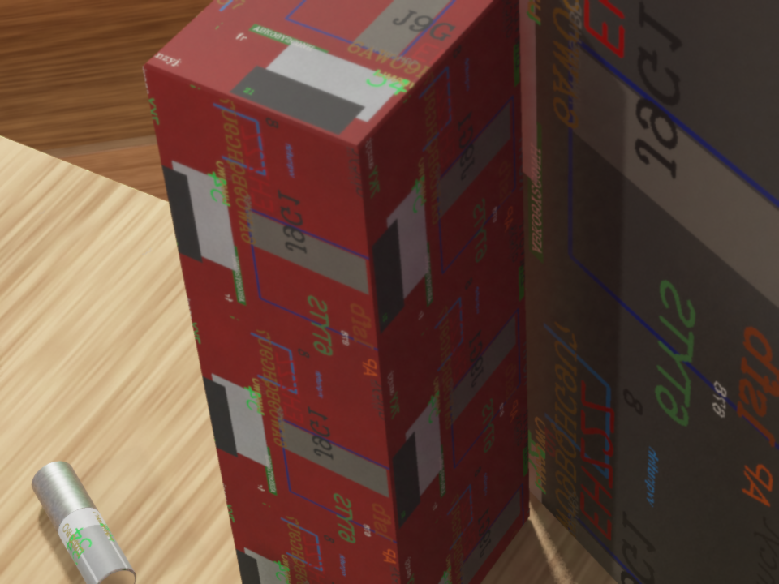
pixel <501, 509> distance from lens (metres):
0.62
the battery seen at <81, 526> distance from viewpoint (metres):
0.63
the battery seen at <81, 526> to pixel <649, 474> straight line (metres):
0.18
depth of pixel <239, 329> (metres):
0.53
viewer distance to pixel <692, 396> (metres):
0.53
